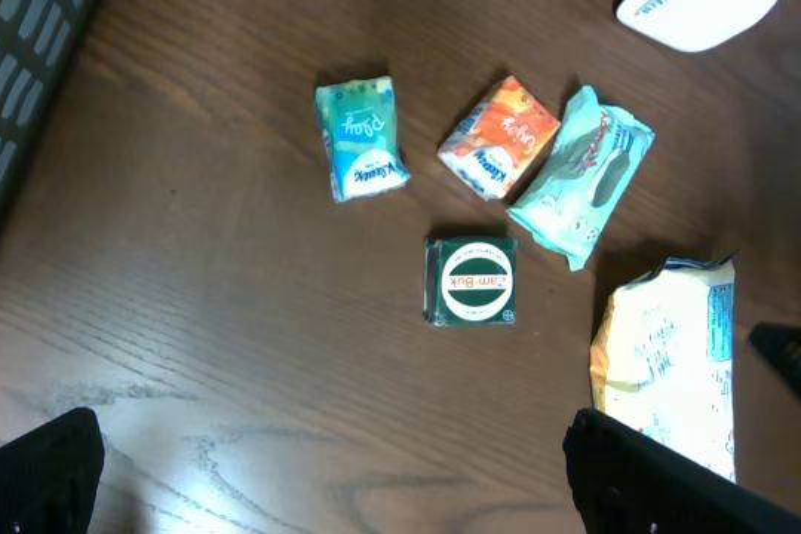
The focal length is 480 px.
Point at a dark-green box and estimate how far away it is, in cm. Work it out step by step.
Position in the image: (469, 261)
Opposite edges: (424, 281), (515, 281)
Size in pixels = 515 − 424 = 91 px
Real size ≈ 6.6 cm
Distance = focal length × real size ÷ size in pixels = 480 × 6.6 ÷ 91 = 34.8 cm
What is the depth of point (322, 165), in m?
0.343
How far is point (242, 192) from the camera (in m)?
0.334
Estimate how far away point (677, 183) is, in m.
0.397
